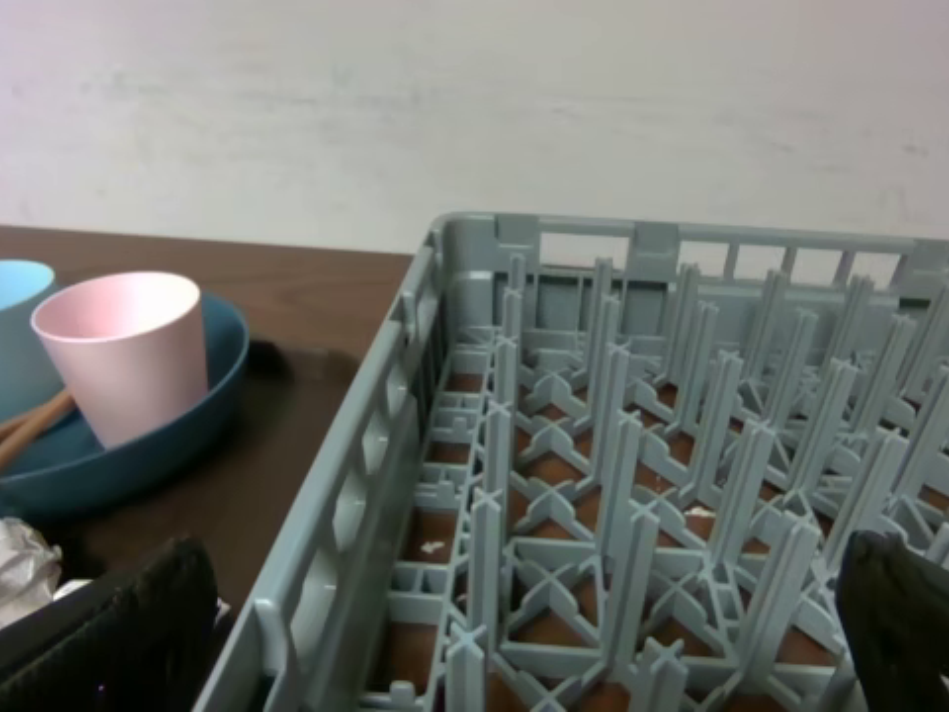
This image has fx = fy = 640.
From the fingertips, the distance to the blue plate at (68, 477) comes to 274mm.
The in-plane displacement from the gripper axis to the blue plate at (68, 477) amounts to 199mm left and 97mm down.
